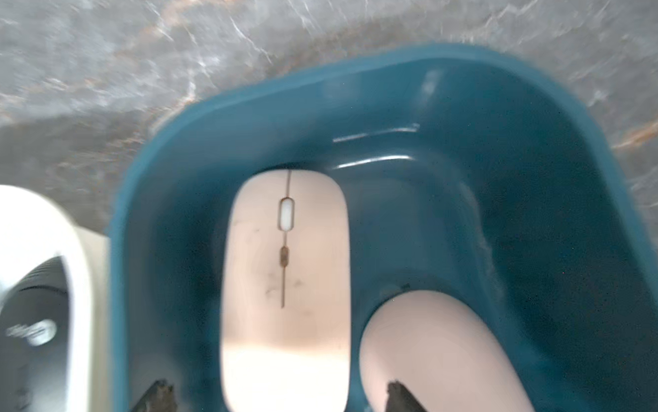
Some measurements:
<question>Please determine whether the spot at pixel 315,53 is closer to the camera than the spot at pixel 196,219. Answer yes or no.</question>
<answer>no</answer>
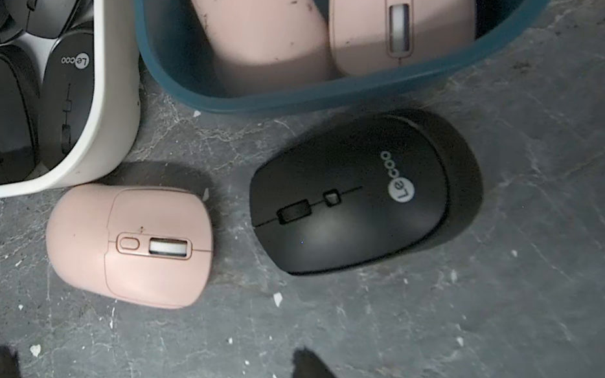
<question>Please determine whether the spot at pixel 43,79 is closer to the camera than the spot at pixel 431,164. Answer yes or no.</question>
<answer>no</answer>
